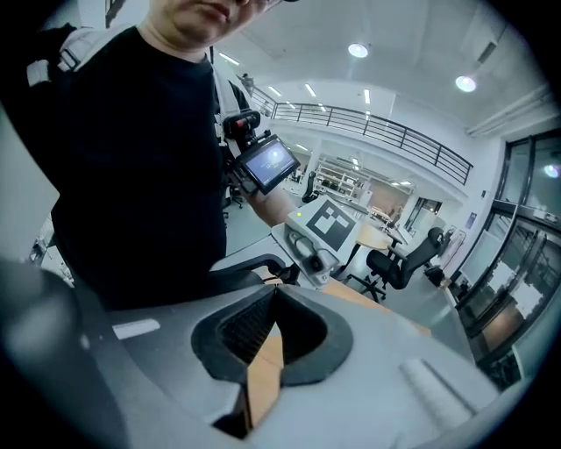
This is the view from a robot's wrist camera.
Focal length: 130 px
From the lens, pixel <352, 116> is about 343.1 centimetres away.
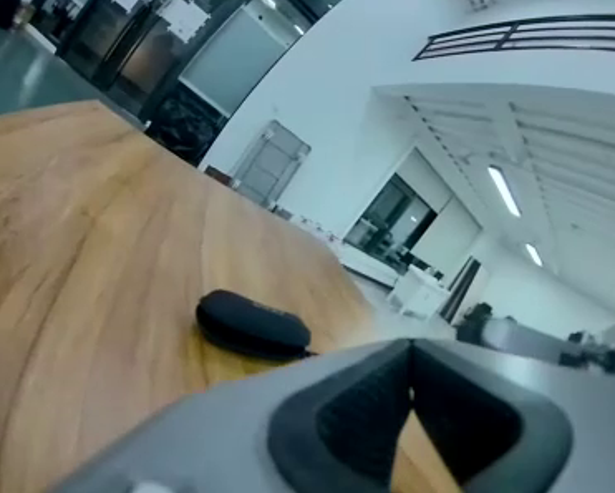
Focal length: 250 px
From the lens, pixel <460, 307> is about 496.2 centimetres away.
